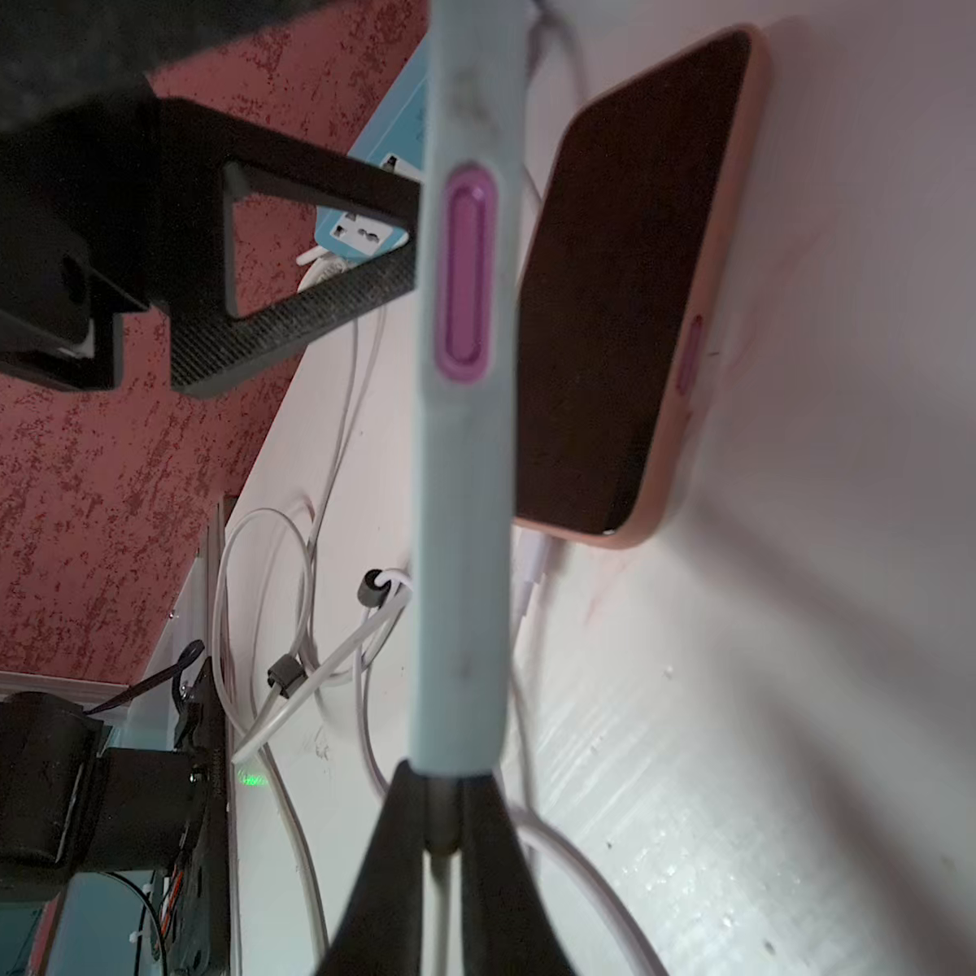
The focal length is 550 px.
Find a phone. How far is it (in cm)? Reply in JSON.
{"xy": [638, 215], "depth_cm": 17.1}
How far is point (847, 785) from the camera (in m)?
0.100
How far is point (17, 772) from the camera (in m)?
0.287
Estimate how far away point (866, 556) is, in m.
0.107
